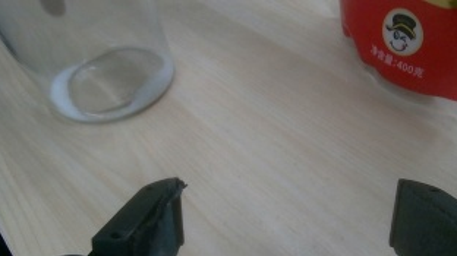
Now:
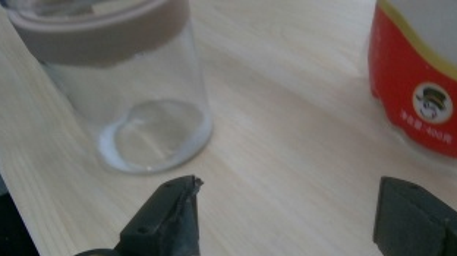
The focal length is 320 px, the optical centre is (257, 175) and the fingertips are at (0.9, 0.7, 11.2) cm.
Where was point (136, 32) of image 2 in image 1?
out of view
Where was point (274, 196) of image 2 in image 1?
[237, 140]
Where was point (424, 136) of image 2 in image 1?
[395, 73]
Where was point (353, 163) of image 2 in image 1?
[322, 104]
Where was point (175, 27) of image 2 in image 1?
out of view
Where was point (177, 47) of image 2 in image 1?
out of view
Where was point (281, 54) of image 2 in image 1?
out of view
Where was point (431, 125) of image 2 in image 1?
[402, 58]
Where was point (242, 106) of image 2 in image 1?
[207, 50]
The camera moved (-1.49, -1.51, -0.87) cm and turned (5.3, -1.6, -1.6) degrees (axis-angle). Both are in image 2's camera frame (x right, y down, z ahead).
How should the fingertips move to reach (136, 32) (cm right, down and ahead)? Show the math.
Match in image 1: out of view, so can't triangulate
Estimated depth ≈ 13.1 cm
Right of the camera = (x - centre x) × depth / focal length = (136 - 257) × 13.1 / 320 = -5.0 cm
Down from the camera = (y - centre y) × depth / focal length = (32 - 175) × 13.1 / 320 = -5.9 cm
Offset = (right, down, depth) - fingertips = (-5.0, -5.9, 13.1) - (0.9, 0.7, 11.2) = (-5.9, -6.6, 1.9) cm
Between the fingers? no
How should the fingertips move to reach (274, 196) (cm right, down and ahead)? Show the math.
Match in image 1: (237, 140)
Lens distortion: small
Corrected for the turn = (237, 140) rotated by (-5.3, 1.6, 1.6) degrees = (247, 169)
Shift in x = 247 - 274 = -27 px
Pixels from centre = 247 - 257 = -10 px
Depth = (focal length × move right - pixels from centre × move ahead) / shift = (320 × (-1.49) - (-10) × (-0.87)) / (-27) = (-476.8 - 8.7) / (-27) = -485.5 / (-27) = 18.0 cm
Right of the camera = (x - centre x) × depth / focal length = (274 - 257) × 18.0 / 320 = 1.0 cm
Down from the camera = (y - centre y) × depth / focal length = (196 - 175) × 18.0 / 320 = 1.2 cm
Offset = (right, down, depth) - fingertips = (1.0, 1.2, 18.0) - (0.9, 0.7, 11.2) = (0.1, 0.5, 6.8) cm
Between the fingers? no
